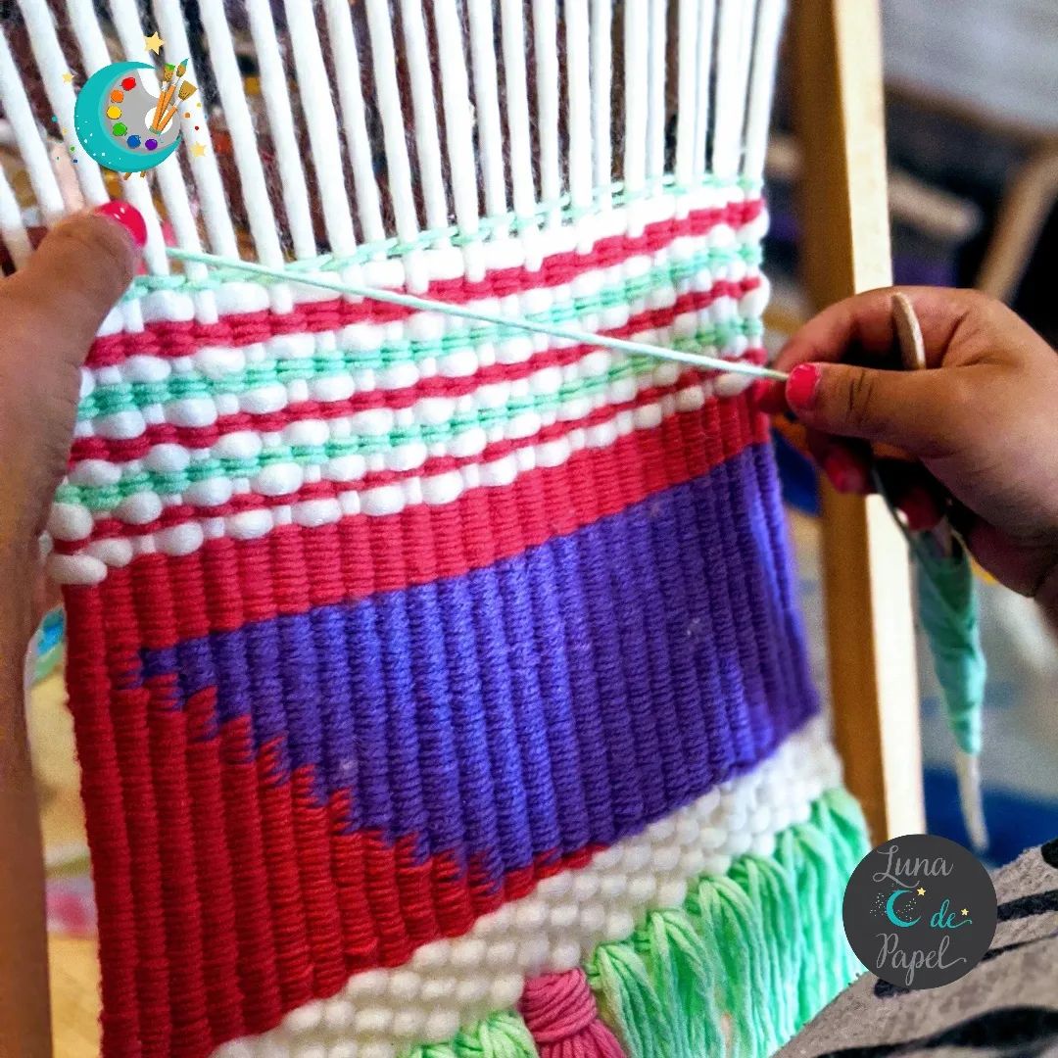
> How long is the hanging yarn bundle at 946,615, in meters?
0.201 metres
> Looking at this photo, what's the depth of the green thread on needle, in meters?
0.483 metres
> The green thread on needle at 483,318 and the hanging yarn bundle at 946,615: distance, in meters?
0.214 metres
